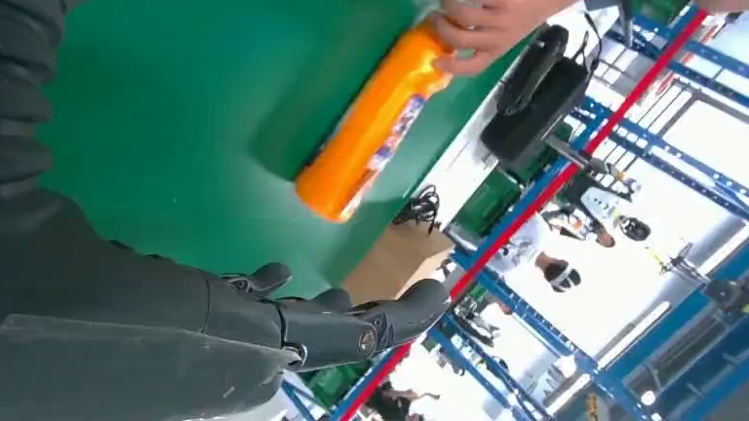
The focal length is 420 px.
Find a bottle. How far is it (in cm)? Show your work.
Location: (333, 184)
Endpoints: (313, 211), (439, 39)
Size in pixels = √((439 - 313)² + (211 - 39)²) = 213 px
Physical size ≈ 23.0 cm
Depth = focal length · physical size / size in pixels = 420 · 23.0 / 213 = 45.4 cm
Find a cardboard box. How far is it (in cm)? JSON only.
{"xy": [405, 257], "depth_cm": 84.6}
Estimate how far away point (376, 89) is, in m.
0.452
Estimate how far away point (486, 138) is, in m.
0.948
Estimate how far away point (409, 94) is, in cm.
45.1
